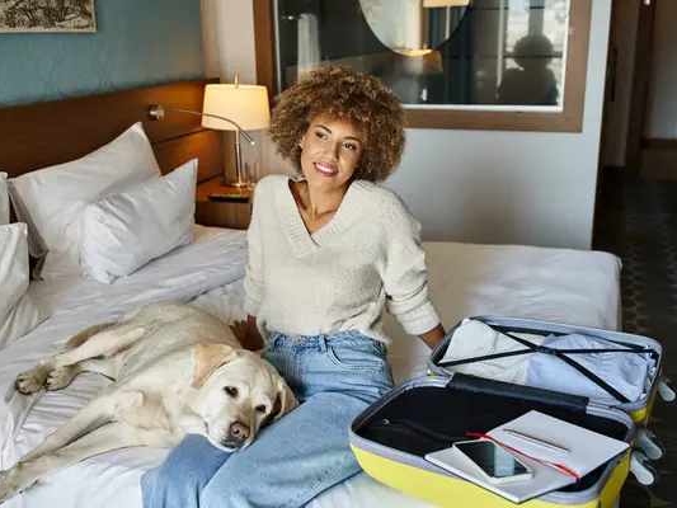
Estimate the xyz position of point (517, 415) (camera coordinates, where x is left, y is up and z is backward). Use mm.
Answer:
(-330, -298, -1431)

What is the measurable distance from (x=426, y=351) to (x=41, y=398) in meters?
1.00

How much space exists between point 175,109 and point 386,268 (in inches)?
73.2

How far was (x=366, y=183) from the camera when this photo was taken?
1844 millimetres

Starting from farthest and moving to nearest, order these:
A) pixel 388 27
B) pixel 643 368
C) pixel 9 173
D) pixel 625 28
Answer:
pixel 625 28 → pixel 388 27 → pixel 9 173 → pixel 643 368

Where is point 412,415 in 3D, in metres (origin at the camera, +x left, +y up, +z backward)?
(-0.14, -0.31, -1.47)

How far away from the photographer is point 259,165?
418cm

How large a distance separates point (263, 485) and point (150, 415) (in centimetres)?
37

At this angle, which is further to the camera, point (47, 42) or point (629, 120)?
point (629, 120)

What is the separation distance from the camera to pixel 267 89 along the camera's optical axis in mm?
4015

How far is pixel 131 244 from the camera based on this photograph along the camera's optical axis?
2.58 meters

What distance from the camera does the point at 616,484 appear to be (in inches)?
51.1

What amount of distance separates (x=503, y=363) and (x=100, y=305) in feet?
4.13

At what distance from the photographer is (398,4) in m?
3.98

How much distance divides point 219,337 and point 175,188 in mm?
1092

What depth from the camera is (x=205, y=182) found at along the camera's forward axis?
3.83 metres

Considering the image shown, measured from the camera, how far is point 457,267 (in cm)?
279

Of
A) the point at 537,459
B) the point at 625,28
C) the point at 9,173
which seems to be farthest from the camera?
the point at 625,28

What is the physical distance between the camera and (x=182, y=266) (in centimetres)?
268

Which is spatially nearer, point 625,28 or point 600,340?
point 600,340

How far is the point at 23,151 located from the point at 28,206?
0.23 m

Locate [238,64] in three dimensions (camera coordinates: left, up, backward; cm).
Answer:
(53, 100, -410)

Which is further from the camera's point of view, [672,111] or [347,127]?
[672,111]
